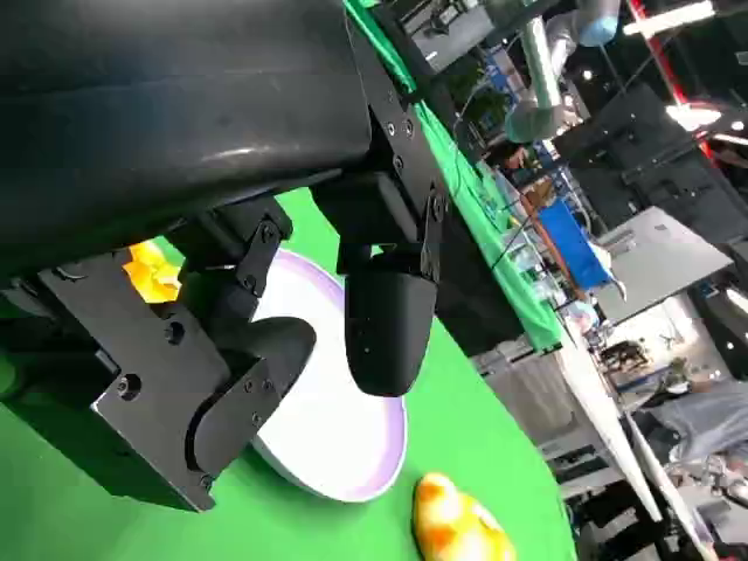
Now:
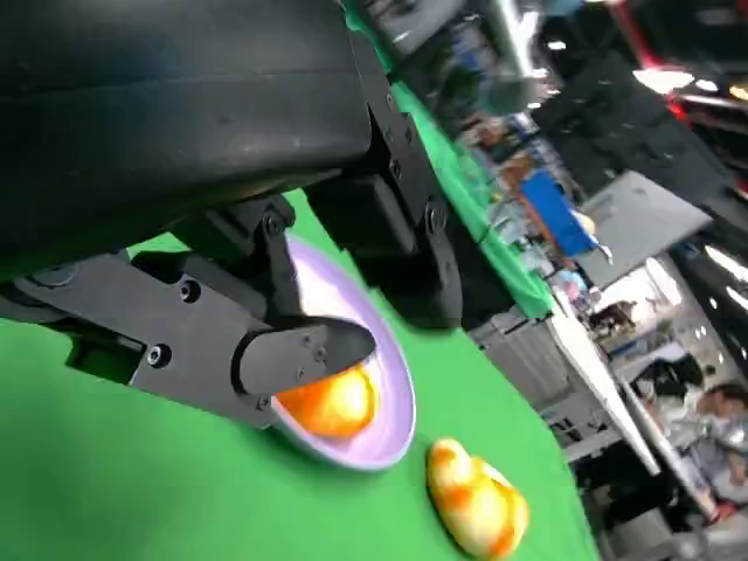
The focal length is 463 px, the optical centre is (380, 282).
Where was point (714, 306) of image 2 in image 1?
[730, 348]
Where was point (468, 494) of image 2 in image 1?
[453, 536]
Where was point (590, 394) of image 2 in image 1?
[594, 431]
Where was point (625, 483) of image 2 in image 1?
[624, 521]
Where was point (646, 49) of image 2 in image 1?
[678, 85]
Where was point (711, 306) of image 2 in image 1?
[727, 348]
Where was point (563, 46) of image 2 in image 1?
[595, 76]
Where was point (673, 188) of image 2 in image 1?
[695, 227]
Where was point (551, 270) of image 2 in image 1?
[563, 301]
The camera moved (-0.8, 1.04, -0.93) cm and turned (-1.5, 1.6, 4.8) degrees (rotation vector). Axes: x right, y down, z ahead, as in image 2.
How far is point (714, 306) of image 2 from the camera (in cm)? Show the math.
In image 1: (730, 348)
Lens distortion: small
With the camera's turn undone = (730, 348) rotated by (1.5, -1.6, -4.8) degrees = (713, 306)
Shift in x = 713 - 714 = -1 px, too small to triangulate
Estimated depth: about 432.0 cm
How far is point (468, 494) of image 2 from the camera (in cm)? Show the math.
In image 1: (453, 536)
Lens distortion: small
With the camera's turn undone = (453, 536) rotated by (1.5, -1.6, -4.8) degrees = (459, 513)
Shift in y = 513 - 494 = 19 px
Pixels from centre = 513 - 282 = 231 px
Depth = (focal length * move down - pixels from centre * move ahead) / shift = (463 * 1.04 - 231 * (-0.93)) / 19 = (481.52 - (-214.83)) / 19 = 696.35 / 19 = 36.6 cm
